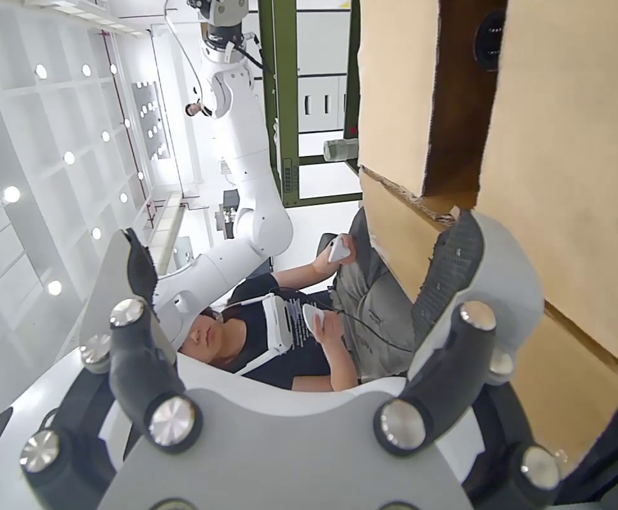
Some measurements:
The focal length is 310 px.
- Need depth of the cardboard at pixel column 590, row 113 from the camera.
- 11.8 cm
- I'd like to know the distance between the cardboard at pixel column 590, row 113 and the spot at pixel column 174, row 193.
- 784.3 cm
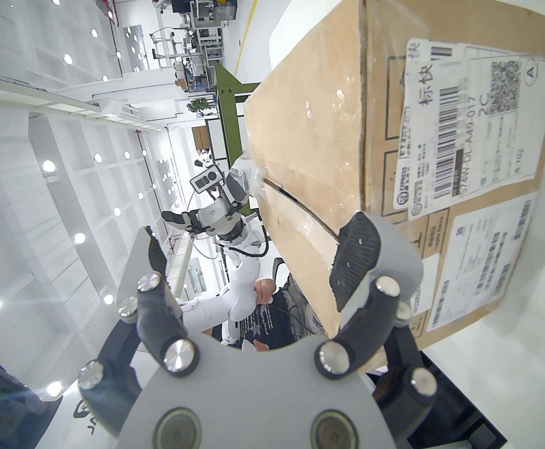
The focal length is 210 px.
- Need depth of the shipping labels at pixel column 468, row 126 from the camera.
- 9.6 cm
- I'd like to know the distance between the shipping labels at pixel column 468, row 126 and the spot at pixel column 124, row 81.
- 674.6 cm
